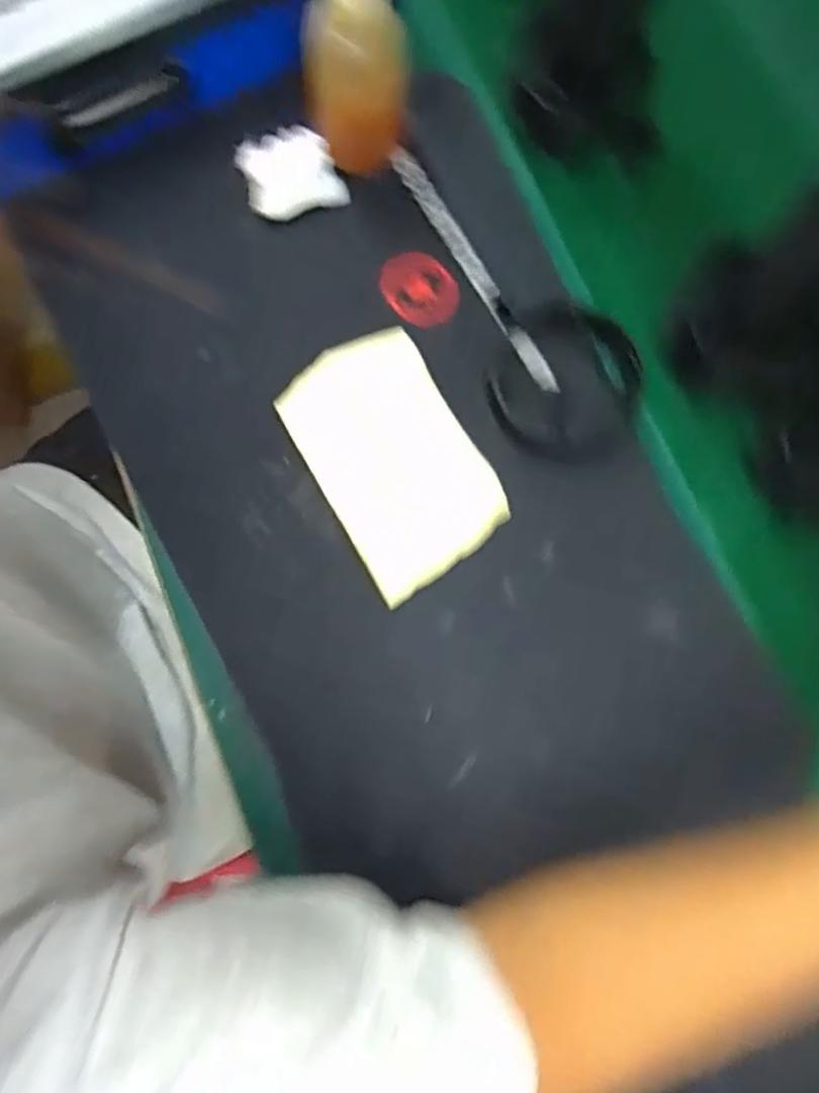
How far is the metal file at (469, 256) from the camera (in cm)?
50.7
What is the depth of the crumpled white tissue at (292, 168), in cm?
51.1
